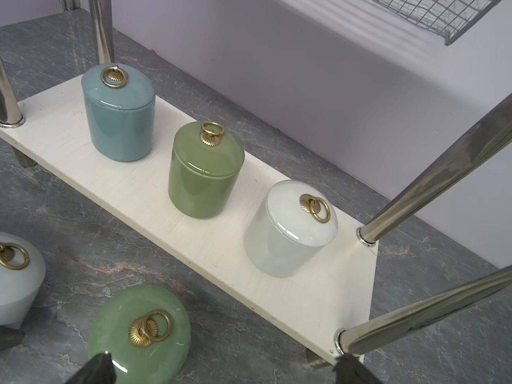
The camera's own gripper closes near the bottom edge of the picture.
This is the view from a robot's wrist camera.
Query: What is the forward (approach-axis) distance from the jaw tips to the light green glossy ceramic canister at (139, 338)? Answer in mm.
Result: 78mm
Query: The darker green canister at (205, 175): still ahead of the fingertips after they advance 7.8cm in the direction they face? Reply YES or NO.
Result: YES
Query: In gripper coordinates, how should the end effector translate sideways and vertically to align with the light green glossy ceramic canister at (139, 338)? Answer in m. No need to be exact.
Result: 0.06m left / 0.07m down
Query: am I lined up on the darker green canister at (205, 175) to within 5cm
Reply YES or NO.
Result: YES
